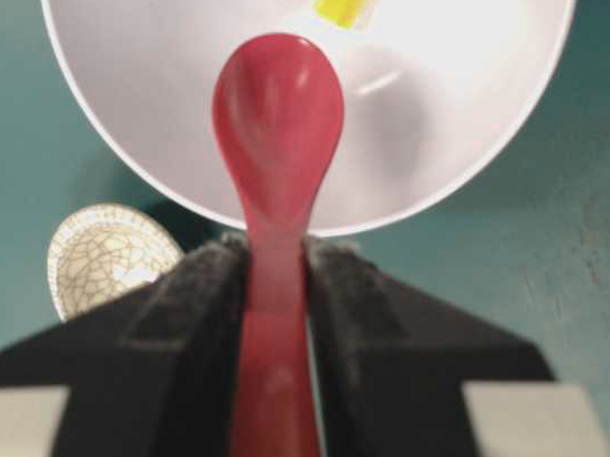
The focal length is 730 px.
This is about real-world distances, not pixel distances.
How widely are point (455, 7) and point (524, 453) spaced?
187 millimetres

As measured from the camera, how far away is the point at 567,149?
0.260 metres

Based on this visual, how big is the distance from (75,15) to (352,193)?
99 millimetres

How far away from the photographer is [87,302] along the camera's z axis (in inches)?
11.87

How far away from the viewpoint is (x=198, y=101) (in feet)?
0.799

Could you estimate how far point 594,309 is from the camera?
0.916 feet

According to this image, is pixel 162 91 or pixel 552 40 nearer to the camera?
pixel 552 40

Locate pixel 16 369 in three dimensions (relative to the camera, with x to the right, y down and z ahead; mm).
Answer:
(-31, 15, 79)

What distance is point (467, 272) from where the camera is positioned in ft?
0.931

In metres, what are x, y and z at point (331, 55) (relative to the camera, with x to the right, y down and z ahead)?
(0.009, -0.060, 0.251)

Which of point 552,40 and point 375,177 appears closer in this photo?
point 552,40

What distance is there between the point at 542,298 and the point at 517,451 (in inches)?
8.77

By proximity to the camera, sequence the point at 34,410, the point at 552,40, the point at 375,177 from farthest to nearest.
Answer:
the point at 375,177 → the point at 552,40 → the point at 34,410

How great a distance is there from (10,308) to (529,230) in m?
0.230

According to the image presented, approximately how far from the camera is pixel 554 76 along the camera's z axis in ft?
0.828

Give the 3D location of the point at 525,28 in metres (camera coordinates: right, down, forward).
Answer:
(0.061, -0.056, 0.205)

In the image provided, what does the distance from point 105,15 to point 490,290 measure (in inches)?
6.77

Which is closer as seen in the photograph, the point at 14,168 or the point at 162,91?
the point at 162,91

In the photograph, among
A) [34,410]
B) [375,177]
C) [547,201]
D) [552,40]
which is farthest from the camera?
[547,201]

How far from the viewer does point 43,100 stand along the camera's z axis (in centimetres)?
29.2

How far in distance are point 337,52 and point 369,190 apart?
5.6 centimetres

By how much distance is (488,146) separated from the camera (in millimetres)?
204

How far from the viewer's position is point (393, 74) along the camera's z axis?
0.798 ft
